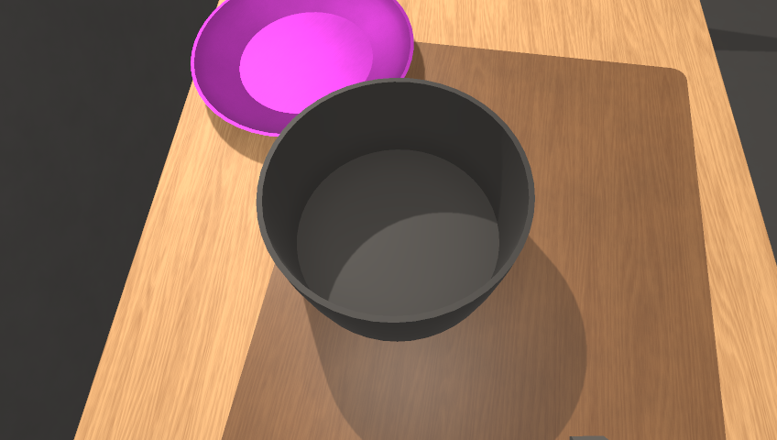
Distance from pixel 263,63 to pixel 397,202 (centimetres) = 26
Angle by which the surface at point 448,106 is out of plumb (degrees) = 2
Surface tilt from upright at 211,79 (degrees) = 62
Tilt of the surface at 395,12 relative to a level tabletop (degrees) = 31
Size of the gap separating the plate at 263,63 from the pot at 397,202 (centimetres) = 2
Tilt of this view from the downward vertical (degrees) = 26
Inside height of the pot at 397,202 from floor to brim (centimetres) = 10
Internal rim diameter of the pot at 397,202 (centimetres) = 22
